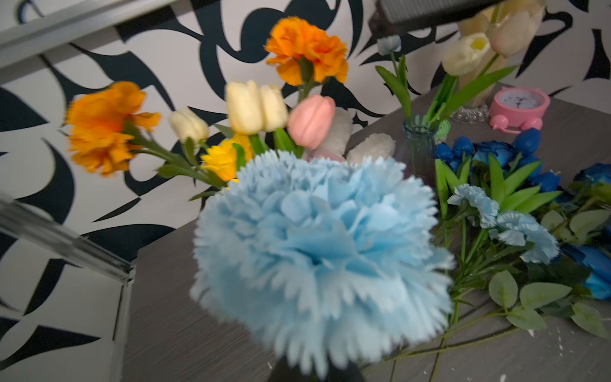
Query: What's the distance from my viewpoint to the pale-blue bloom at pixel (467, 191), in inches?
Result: 13 inches.
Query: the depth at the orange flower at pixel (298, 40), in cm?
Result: 17 centimetres.
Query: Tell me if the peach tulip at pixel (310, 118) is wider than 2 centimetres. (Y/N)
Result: Y.
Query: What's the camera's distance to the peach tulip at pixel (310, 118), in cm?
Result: 17 centimetres.
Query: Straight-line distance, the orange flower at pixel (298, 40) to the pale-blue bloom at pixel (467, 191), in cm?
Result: 32 centimetres.
